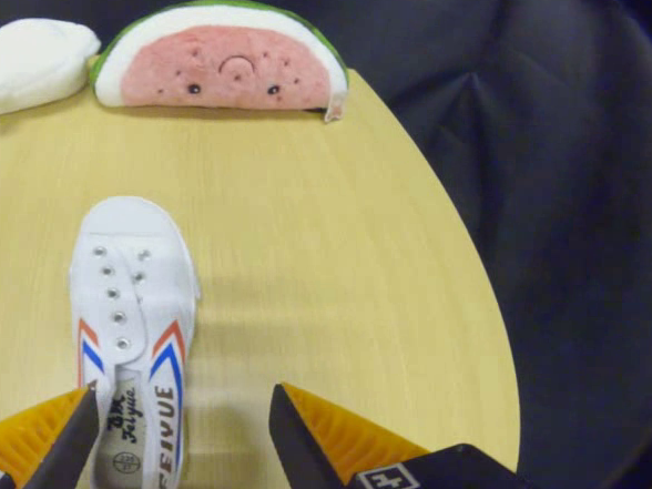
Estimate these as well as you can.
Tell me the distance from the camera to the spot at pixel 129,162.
293 mm
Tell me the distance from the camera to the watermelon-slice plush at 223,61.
312 mm
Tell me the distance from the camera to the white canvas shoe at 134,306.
184 mm
